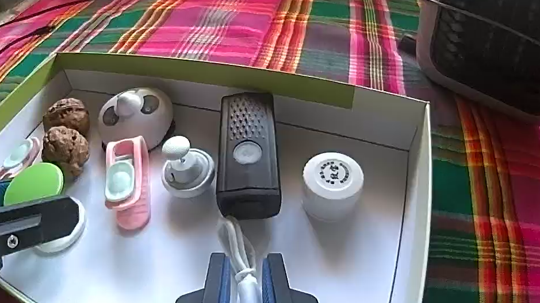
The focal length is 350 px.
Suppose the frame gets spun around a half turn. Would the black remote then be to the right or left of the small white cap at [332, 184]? right
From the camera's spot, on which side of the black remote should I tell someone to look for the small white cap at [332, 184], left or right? right
